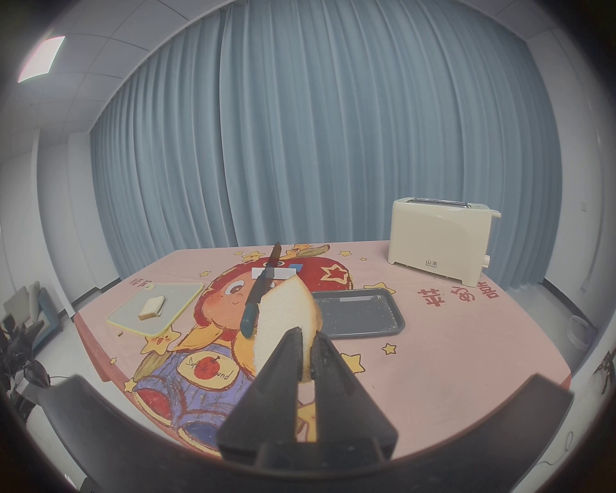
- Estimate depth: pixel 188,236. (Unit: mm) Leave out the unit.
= 1355
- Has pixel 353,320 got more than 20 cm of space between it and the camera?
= Yes.
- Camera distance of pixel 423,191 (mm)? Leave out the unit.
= 908
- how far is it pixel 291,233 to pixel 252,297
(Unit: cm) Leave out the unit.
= 90.1
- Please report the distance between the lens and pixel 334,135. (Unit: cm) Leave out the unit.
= 87.3
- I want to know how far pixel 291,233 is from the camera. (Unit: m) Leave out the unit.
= 1.142
